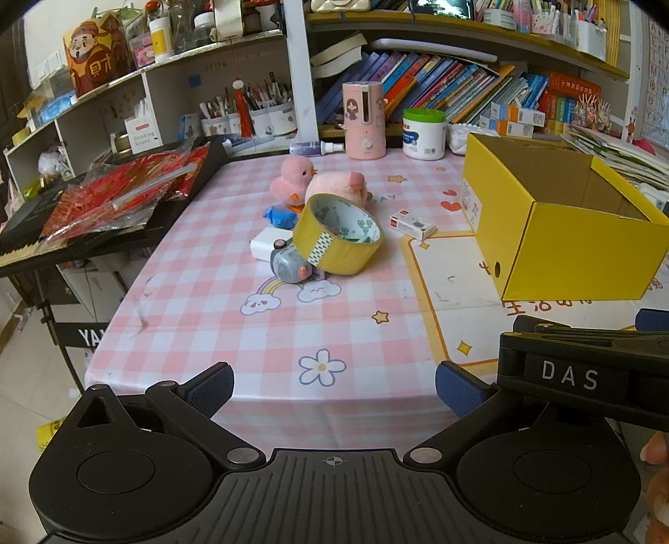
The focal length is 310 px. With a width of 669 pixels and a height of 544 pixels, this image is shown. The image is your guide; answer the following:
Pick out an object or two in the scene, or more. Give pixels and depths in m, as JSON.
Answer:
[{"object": "pink plush animal", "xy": [338, 187], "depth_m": 0.367}, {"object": "pink plush duck", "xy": [292, 178], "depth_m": 0.421}, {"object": "green lid", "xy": [424, 117], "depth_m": 0.540}, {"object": "small grey toy", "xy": [290, 263], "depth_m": 0.321}, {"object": "table", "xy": [259, 334], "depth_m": 0.296}, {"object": "yellow cardboard box", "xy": [564, 234], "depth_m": 0.245}]

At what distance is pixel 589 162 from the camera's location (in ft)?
1.16

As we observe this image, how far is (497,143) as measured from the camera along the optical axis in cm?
38.9

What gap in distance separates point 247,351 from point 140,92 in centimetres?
107.3

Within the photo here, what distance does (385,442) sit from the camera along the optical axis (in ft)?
0.85

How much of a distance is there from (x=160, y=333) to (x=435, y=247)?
34.2 cm

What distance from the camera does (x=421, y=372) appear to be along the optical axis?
0.25 metres

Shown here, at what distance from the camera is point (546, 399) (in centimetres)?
7.3

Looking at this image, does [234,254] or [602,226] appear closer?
[602,226]

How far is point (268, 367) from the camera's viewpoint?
0.27 meters

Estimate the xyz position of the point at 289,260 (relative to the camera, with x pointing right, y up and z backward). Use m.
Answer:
(-0.048, 0.030, -0.321)

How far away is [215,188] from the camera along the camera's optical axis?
1.910 feet

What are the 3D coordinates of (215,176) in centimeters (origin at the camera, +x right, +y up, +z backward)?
(-27.1, 25.1, -63.3)

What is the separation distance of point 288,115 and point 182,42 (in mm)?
388

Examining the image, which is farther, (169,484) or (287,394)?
(287,394)

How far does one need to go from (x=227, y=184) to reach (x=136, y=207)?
20.6cm

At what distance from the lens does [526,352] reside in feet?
0.27

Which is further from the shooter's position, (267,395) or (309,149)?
(309,149)
